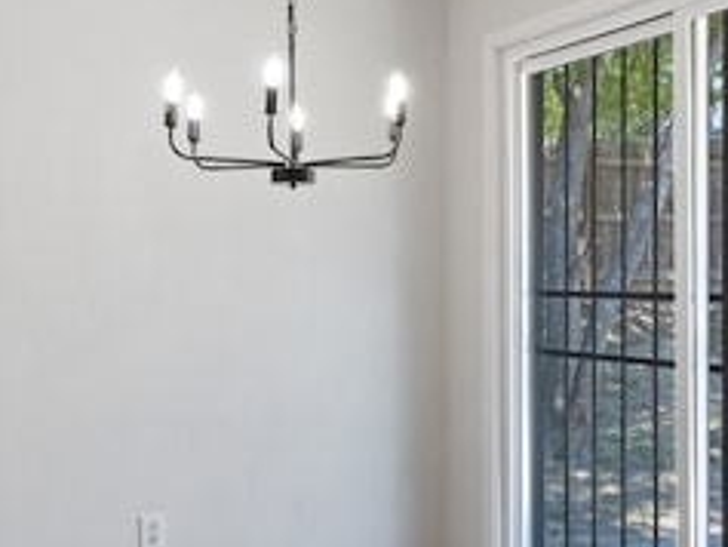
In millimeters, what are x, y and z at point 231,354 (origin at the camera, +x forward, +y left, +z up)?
(3929, 484, -306)

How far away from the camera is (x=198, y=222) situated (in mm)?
3878

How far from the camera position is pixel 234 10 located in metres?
3.95

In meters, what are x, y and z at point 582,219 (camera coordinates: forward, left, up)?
(3.81, -0.81, 0.20)

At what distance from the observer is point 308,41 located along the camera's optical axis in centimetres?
411

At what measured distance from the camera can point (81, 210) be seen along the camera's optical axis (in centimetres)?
369

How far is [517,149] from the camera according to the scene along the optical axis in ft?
13.3

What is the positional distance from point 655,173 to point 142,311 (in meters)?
1.85

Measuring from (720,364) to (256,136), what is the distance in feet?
6.21

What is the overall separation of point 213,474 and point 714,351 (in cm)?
187

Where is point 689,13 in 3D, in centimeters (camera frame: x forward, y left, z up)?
(320, -102, 81)

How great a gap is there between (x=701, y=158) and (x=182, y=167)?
1829 millimetres

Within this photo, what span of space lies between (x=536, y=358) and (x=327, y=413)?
0.85 meters

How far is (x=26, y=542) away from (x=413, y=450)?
1.52 metres

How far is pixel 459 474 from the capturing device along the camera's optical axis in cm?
430

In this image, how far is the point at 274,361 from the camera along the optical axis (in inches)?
158

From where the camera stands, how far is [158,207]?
381 centimetres

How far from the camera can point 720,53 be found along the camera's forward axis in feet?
10.3
